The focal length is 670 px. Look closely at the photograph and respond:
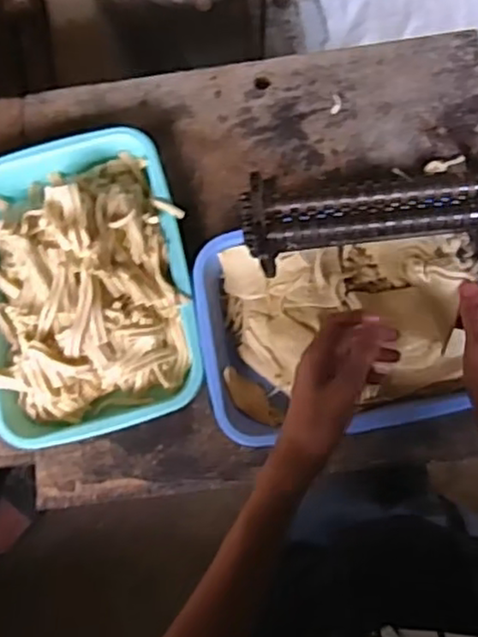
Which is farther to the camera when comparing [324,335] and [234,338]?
[234,338]

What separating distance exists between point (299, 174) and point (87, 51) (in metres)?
0.568

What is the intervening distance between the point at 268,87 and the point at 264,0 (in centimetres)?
39.9

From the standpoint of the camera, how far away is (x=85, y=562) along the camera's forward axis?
1.660 m

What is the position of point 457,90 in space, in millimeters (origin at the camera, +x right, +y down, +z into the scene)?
(246, -257, 717)

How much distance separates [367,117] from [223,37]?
0.538 meters

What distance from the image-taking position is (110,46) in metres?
1.141

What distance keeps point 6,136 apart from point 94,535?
109.6cm

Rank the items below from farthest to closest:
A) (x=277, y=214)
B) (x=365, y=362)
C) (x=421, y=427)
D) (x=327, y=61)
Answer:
(x=327, y=61), (x=421, y=427), (x=365, y=362), (x=277, y=214)

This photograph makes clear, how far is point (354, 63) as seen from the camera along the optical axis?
0.744 m

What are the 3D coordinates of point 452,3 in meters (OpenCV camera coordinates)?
(0.548, -0.808, 1.638)

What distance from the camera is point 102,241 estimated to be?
69.4 centimetres

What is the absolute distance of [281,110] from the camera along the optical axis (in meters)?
0.756

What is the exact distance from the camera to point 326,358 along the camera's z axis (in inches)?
21.32

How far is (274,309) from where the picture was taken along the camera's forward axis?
681mm

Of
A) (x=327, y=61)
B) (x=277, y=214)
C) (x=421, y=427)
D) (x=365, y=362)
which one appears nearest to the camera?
(x=277, y=214)

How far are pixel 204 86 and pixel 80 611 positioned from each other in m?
1.369

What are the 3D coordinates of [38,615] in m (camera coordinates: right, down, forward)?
(-0.453, 0.688, 1.660)

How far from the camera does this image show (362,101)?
2.428 ft

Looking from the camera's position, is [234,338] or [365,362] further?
[234,338]

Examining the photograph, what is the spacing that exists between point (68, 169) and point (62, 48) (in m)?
0.442

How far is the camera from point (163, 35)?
1.159 metres
